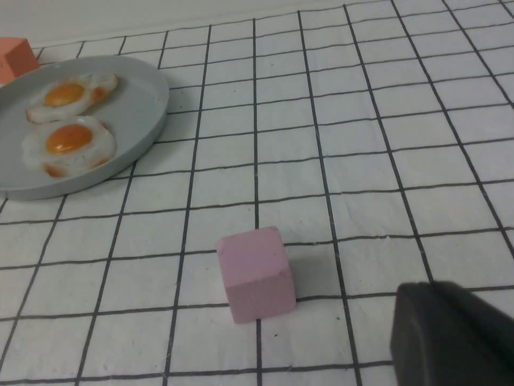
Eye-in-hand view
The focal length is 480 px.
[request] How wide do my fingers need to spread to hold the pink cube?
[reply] 0.034m
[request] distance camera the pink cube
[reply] 0.243m
